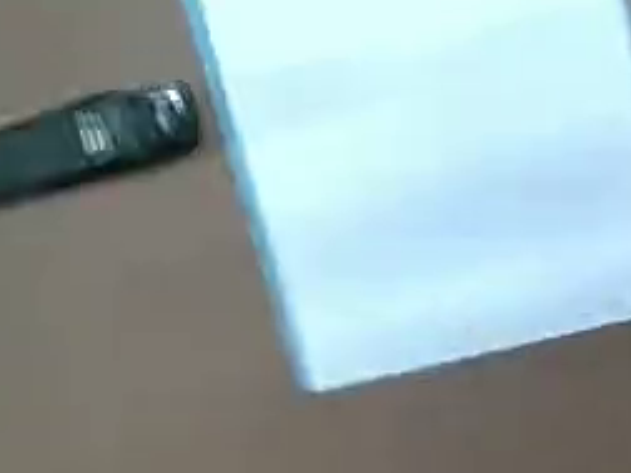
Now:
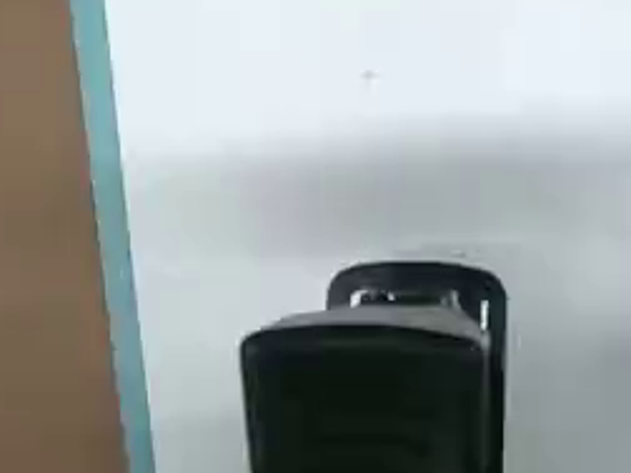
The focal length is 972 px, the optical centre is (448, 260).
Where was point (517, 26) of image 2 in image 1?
out of view
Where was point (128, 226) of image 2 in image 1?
[206, 25]
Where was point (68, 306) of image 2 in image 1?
[182, 77]
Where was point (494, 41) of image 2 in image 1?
out of view
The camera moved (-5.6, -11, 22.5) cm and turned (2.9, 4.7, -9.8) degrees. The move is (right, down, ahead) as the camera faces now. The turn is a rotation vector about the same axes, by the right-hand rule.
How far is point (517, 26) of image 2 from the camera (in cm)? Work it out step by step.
In image 1: out of view, so can't triangulate
Depth ≈ 26.2 cm
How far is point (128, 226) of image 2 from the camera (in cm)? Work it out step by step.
In image 1: (206, 25)
Lens distortion: small
Without the rotation = (206, 25) rotated by (-2.9, -4.7, 9.8) degrees = (164, 27)
Shift in y = 27 - 226 = -199 px
Pixels from centre = 27 - 260 = -233 px
Depth = (focal length · move down - pixels from centre · move ahead) / shift = (972 · (-11) - (-233) · 22.5) / (-199) = (-10692 - (-5242.5)) / (-199) = -5449.5 / (-199) = 27.4 cm
